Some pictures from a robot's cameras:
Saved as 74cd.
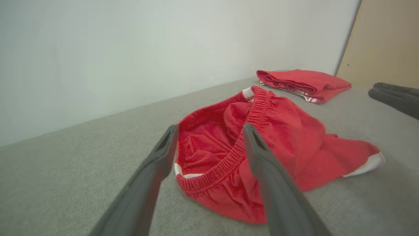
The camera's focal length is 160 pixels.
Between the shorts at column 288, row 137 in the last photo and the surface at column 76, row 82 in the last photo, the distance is 531 millimetres.
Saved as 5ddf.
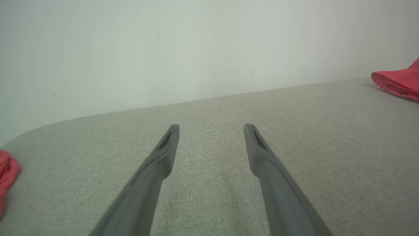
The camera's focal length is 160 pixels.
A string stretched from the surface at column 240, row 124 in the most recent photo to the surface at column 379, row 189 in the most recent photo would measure 163 millimetres.
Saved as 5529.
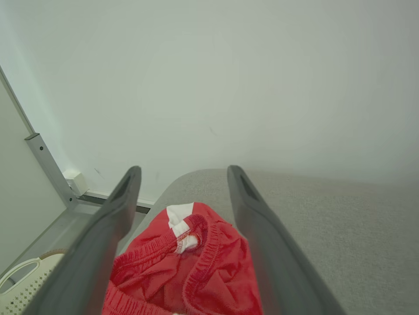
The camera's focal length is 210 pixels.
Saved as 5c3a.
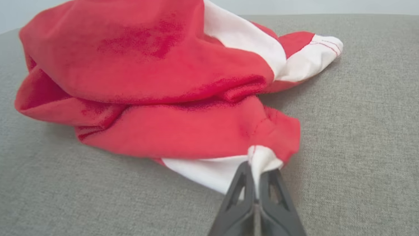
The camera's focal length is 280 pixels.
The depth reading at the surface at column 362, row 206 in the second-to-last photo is 314 millimetres.
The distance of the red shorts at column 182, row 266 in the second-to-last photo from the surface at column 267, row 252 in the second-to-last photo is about 179 millimetres.
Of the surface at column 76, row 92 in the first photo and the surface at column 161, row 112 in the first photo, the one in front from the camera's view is the surface at column 161, row 112 in the first photo.
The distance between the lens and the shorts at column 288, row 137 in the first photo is 170 millimetres.
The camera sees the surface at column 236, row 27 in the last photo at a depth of 202 millimetres.
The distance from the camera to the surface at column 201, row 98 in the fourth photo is 179 millimetres.
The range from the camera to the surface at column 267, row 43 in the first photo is 719 millimetres.
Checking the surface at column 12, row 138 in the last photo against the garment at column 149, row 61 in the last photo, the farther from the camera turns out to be the surface at column 12, row 138 in the last photo.
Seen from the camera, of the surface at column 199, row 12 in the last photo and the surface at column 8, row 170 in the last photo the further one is the surface at column 8, row 170 in the last photo.
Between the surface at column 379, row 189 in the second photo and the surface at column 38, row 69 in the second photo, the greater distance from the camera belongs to the surface at column 38, row 69 in the second photo.
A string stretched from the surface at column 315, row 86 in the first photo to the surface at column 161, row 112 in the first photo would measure 350 millimetres.
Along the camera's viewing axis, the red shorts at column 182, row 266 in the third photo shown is 226 millimetres out.
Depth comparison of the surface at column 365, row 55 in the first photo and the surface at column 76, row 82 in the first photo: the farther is the surface at column 365, row 55 in the first photo.
